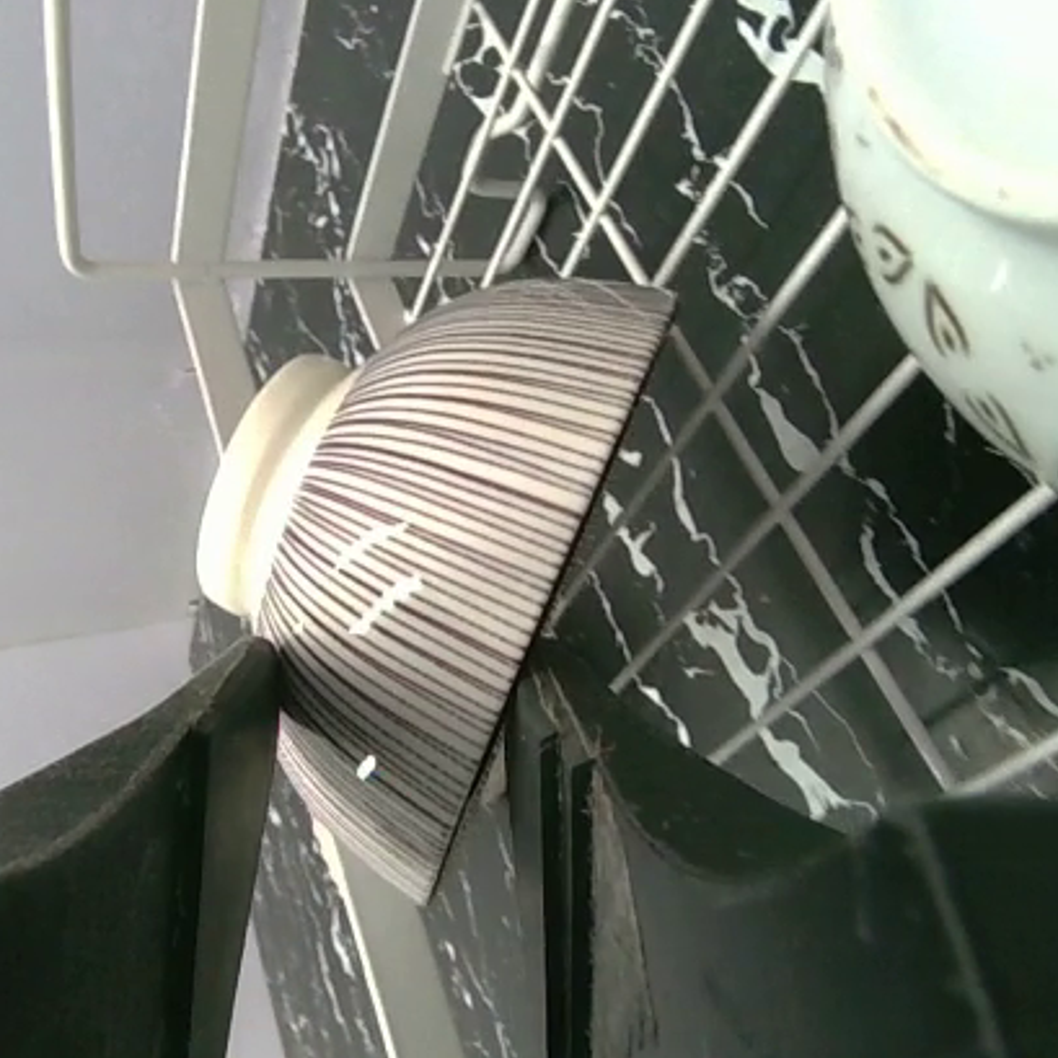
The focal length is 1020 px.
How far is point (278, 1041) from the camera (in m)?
0.827
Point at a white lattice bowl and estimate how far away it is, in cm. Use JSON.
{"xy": [399, 505], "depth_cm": 13.0}
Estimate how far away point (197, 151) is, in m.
0.262
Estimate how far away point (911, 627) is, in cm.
20.4
